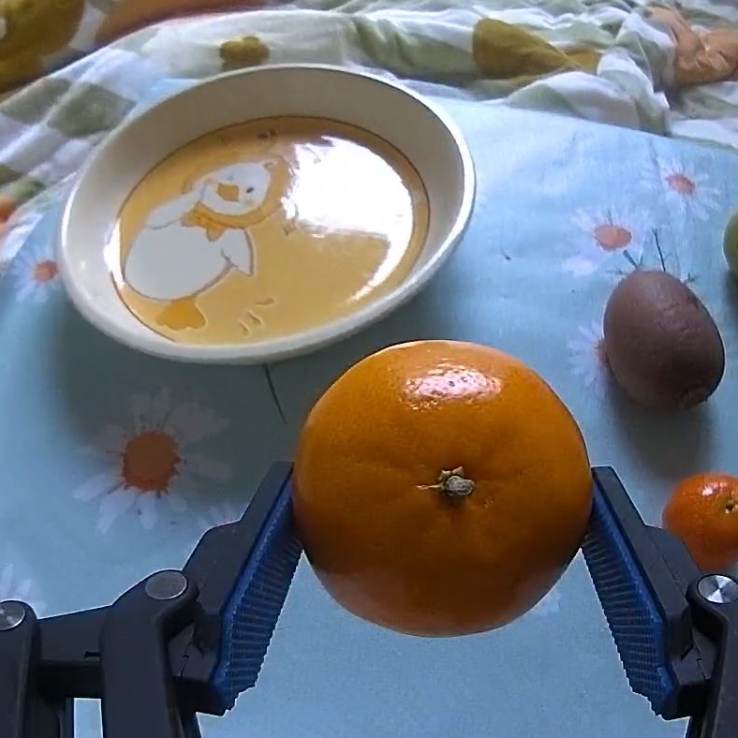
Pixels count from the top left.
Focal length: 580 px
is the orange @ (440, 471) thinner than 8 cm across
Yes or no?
yes
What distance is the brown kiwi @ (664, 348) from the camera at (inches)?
Somewhere near 8.5 in.
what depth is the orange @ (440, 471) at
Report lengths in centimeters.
8.9 cm from the camera.
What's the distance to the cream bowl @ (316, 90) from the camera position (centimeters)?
The depth is 31.0 cm.
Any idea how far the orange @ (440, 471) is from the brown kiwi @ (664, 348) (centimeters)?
The distance is about 15.4 cm.
